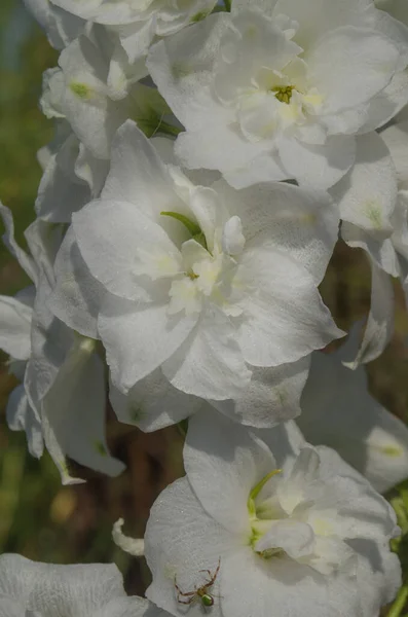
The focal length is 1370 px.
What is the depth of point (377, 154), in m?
0.267
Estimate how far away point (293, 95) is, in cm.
26.2
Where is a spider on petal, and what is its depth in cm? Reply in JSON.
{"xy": [199, 590], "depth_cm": 25.9}
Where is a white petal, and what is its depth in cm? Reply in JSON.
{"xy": [79, 410], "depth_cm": 29.8}
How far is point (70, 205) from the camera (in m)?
0.288
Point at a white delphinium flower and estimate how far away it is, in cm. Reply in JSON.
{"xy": [202, 273], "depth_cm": 25.5}
